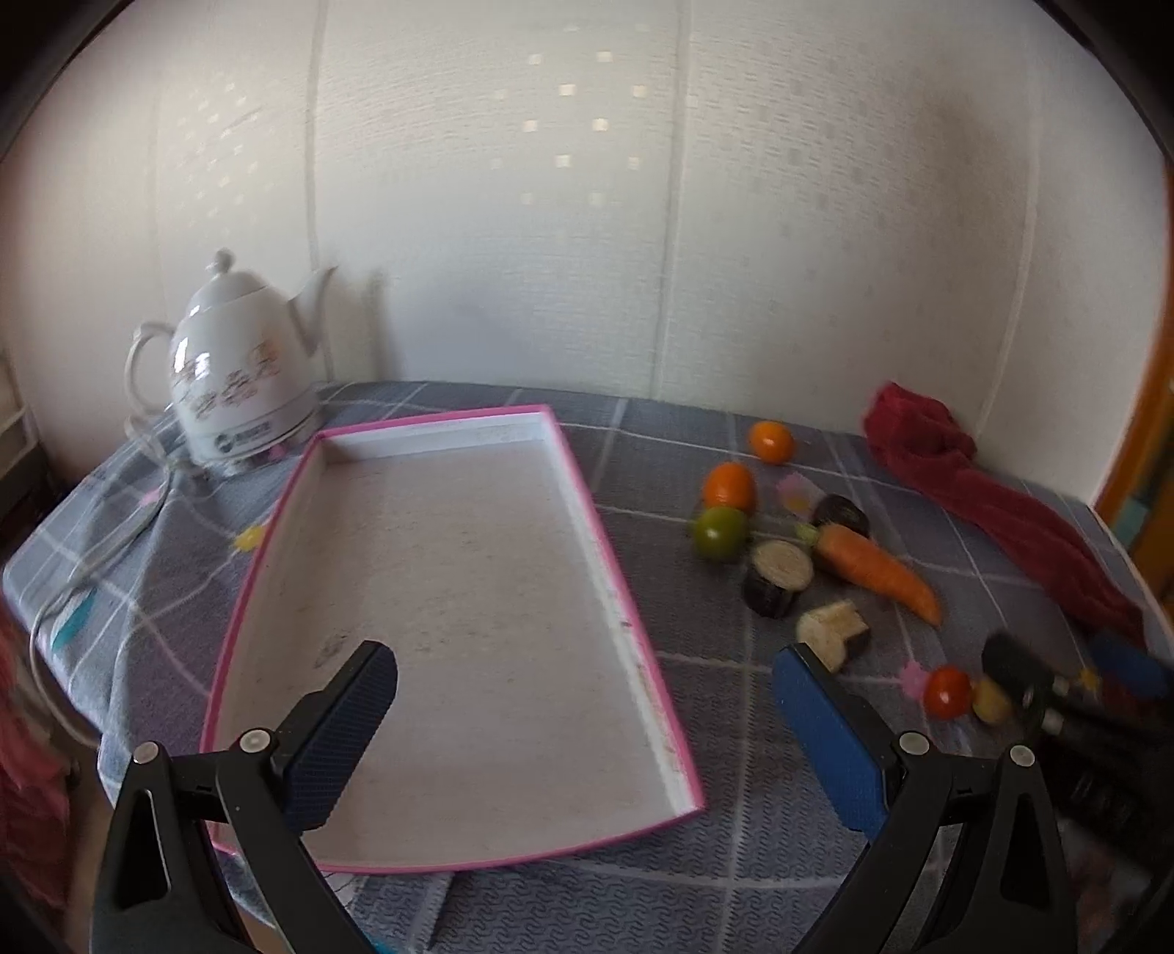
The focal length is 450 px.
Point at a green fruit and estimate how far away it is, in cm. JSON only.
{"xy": [719, 531], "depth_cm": 24.3}
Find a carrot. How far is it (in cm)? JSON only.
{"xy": [845, 551], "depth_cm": 23.4}
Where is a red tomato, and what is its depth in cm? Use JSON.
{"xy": [947, 690], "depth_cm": 15.6}
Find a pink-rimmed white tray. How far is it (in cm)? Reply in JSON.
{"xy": [446, 538], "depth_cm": 26.2}
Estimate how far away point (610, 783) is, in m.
0.153
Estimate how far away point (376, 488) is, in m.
0.300
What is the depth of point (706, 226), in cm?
33.2
